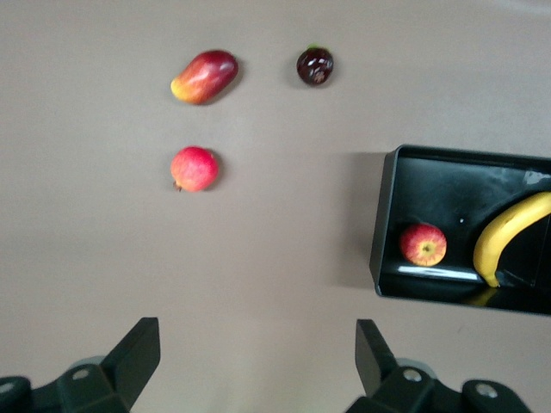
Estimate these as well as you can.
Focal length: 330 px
depth of the spot at pixel (15, 282)
Give it in cm. Round it.
=> 69 cm
farther from camera: the box at (385, 222) or the spot at pixel (21, 46)?
=> The spot at pixel (21, 46)
what depth is the banana at (510, 237) at
Give it in cm. Round it.
=> 56 cm
From the camera's point of view, how much farther is the spot at pixel (103, 338) than the apple at (422, 244)? Give it in cm. Round it.
=> 15 cm
depth from camera for the spot at pixel (155, 89)
Give it in cm. Round it.
=> 61 cm
Does the spot at pixel (305, 274) sit beyond the 27 cm mark from the camera? Yes or no?
=> Yes
What's the depth to the spot at pixel (133, 129)? Give it in cm. Round it.
=> 62 cm
